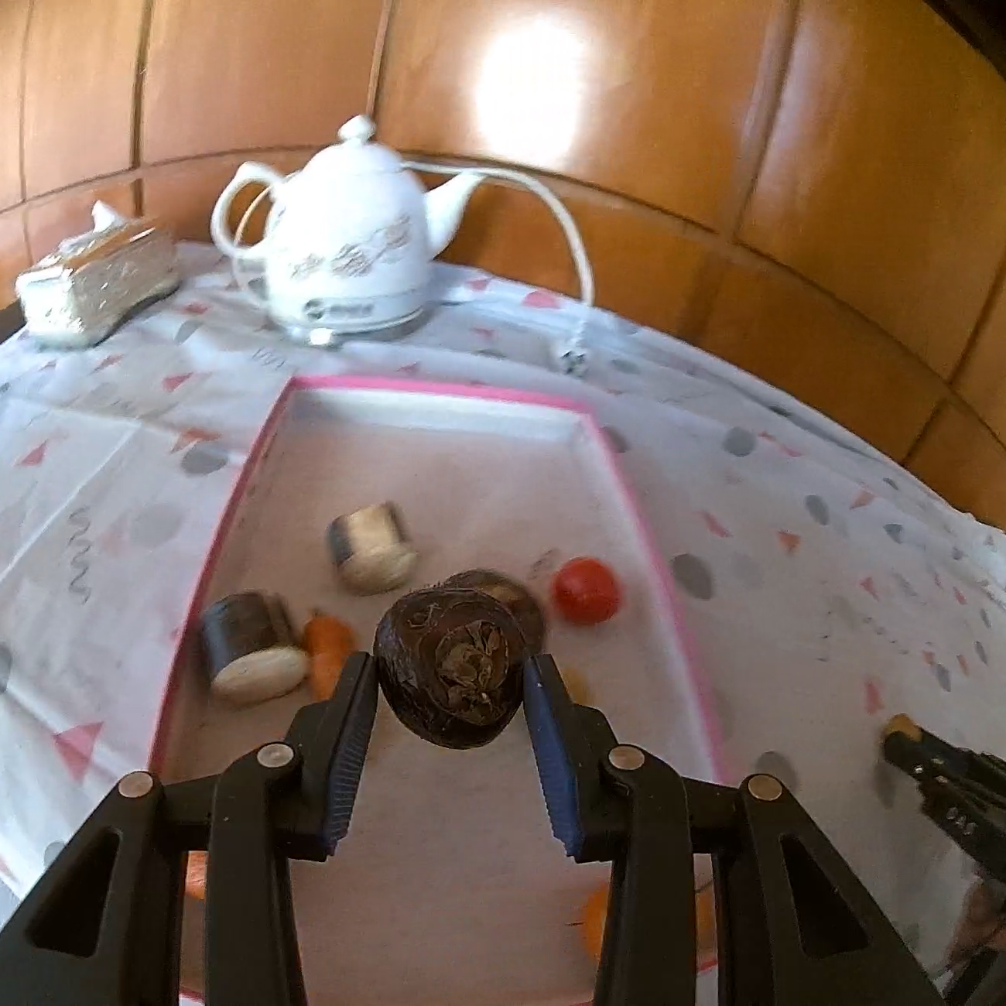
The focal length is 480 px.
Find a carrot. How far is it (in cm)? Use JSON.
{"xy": [329, 641], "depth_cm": 15.9}
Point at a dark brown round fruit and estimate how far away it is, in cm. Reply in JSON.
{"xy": [449, 651], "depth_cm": 11.3}
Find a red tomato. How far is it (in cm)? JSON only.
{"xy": [587, 588], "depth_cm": 18.9}
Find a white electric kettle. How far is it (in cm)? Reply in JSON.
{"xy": [355, 232], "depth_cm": 29.7}
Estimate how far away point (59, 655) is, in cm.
15.0
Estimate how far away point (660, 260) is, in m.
0.393
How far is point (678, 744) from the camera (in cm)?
15.9
